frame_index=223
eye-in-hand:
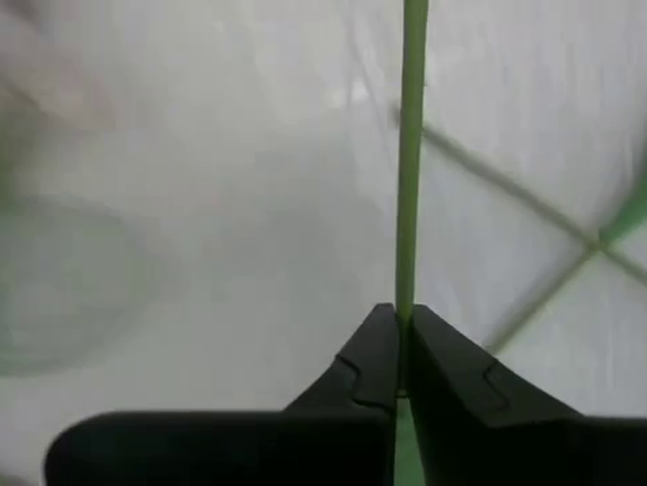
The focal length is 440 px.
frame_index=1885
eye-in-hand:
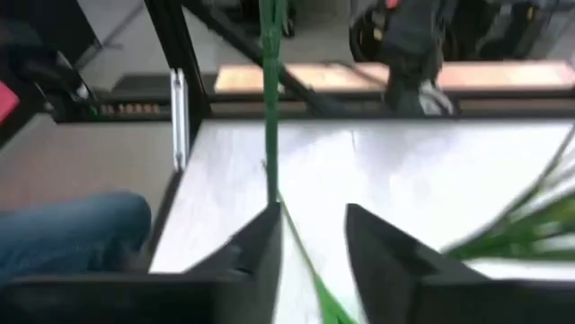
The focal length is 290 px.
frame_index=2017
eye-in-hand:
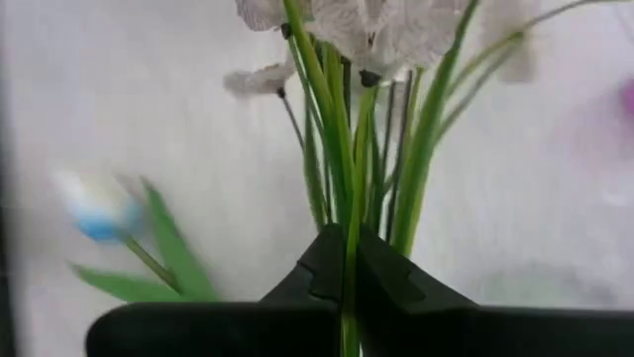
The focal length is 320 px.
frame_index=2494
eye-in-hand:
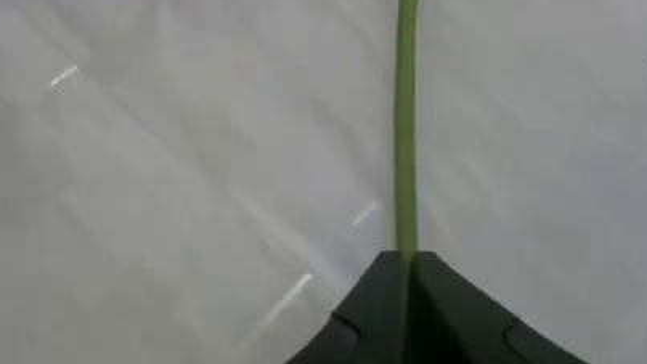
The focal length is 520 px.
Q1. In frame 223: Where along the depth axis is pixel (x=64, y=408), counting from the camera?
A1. Estimated at 20.7cm.

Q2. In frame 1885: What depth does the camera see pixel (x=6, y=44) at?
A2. It's 41.2cm away.

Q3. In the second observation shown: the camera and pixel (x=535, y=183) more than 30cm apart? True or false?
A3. true

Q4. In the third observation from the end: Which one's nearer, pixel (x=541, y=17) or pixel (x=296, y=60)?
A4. Pixel (x=541, y=17), I think.

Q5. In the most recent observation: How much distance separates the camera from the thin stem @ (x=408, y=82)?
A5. Estimated at 13.7cm.

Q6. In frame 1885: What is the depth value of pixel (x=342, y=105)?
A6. About 50.5cm.

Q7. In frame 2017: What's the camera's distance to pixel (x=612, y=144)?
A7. Estimated at 25.0cm.

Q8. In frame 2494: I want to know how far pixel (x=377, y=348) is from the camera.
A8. Its depth is about 6.4cm.

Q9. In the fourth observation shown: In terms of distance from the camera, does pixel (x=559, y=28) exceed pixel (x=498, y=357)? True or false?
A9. true

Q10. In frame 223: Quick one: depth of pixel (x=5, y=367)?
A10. About 20.3cm.

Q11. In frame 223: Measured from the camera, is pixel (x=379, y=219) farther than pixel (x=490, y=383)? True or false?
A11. true

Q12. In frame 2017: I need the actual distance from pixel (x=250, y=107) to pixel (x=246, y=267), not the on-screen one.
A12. My estimate is 10.9cm.

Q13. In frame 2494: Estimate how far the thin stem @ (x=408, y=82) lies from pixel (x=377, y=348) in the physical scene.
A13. Estimated: 8.8cm.

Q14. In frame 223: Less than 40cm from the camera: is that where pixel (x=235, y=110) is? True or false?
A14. true

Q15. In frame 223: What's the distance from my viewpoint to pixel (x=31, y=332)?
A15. 20.1cm, roughly.

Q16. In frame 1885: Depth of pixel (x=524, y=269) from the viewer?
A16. 33.2cm, roughly.

